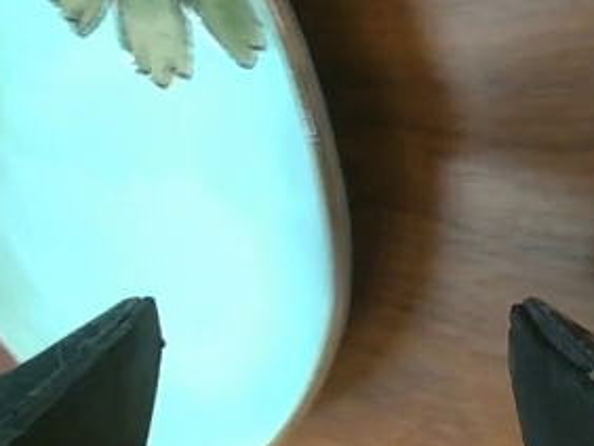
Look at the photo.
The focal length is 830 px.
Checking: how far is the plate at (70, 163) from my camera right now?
I'd estimate 0.244 m.

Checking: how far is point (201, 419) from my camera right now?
I'd estimate 0.229 m.

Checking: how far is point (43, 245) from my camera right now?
I'd estimate 0.268 m.

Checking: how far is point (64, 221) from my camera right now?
I'd estimate 0.258 m.

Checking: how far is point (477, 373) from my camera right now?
I'd estimate 0.185 m.

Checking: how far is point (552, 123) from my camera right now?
I'd estimate 0.148 m.

